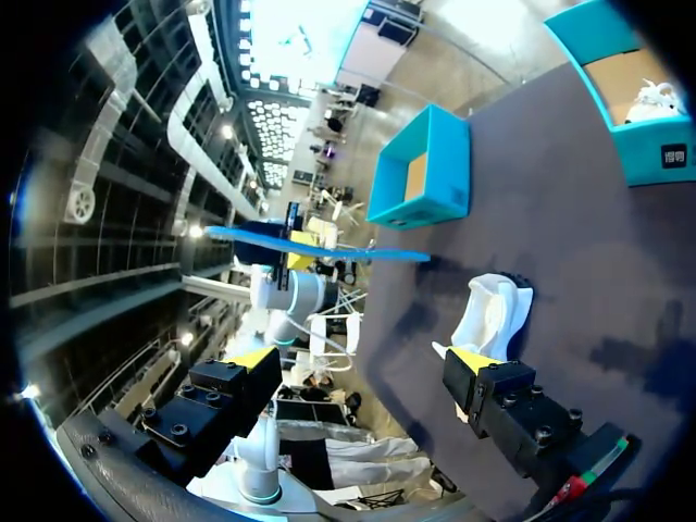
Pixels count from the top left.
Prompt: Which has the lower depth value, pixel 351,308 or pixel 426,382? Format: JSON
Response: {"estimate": "pixel 426,382"}

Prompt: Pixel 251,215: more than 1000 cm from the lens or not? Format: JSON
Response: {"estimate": false}

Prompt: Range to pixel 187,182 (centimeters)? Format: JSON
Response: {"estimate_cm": 449}

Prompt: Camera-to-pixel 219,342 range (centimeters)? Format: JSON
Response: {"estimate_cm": 617}

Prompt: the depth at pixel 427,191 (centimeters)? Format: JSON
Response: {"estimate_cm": 48}

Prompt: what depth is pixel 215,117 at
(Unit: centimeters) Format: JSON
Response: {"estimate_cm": 472}

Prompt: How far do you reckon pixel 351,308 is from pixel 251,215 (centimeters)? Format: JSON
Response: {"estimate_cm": 585}

